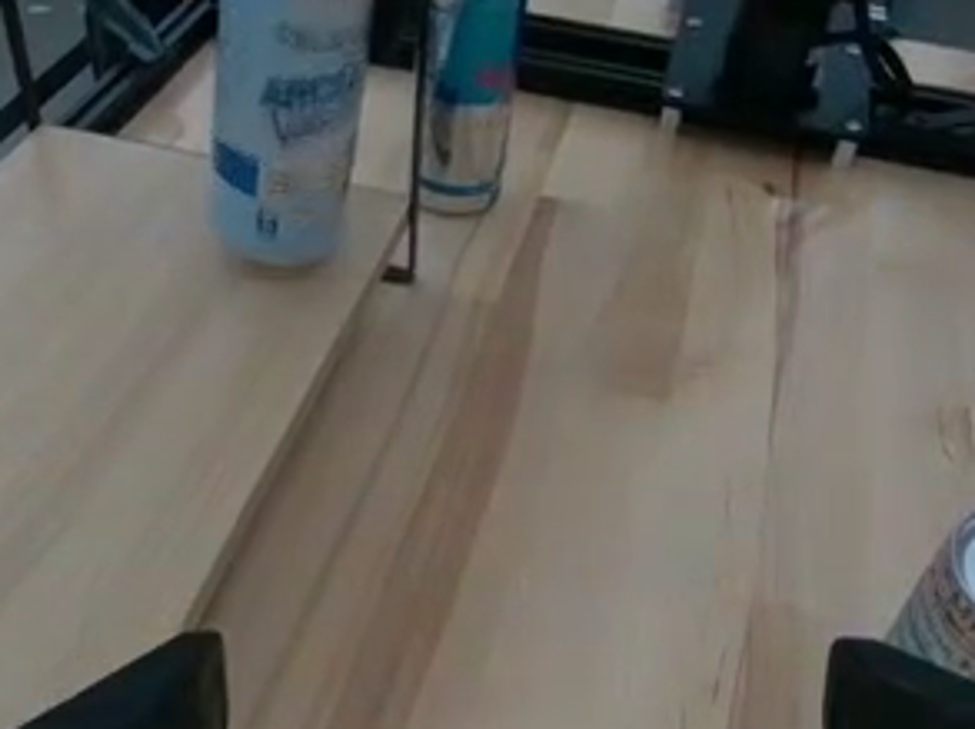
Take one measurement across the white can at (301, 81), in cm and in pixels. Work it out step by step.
Real size ≈ 5.6 cm
Edge pixels: (215, 73), (361, 87)
Size in the image = √((361 - 215)² + (87 - 73)²) = 147 px
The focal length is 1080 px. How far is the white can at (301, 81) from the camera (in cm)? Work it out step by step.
Distance = focal length × real size / size in the image = 1080 × 5.6 / 147 = 41.1 cm
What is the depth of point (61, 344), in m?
0.432
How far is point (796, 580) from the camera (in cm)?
43.5
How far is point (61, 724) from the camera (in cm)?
8.2
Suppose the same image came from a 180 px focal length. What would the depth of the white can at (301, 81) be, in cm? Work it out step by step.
Distance = focal length × real size / size in the image = 180 × 5.6 / 147 = 6.9 cm
